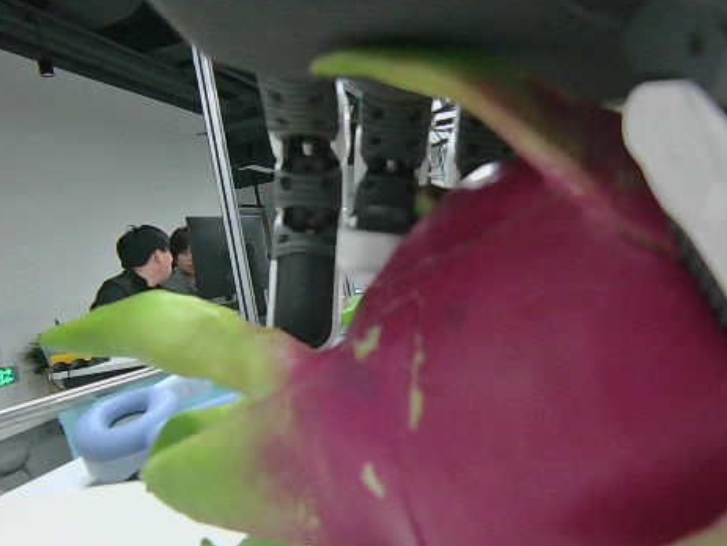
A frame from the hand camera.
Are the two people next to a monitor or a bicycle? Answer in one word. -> Monitor
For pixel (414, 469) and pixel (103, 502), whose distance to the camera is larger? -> It's pixel (103, 502).
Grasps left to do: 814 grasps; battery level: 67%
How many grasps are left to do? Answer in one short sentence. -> There are 814 grasps left to do.
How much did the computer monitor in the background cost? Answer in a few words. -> Can't tell from the photo.
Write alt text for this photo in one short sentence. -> A robotic hand holds a dragon fruit close to the camera, with two people in the background.
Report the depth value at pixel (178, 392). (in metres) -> Close to 0.576 meters.
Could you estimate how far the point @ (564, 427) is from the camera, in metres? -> I'd say 0.088 meters.
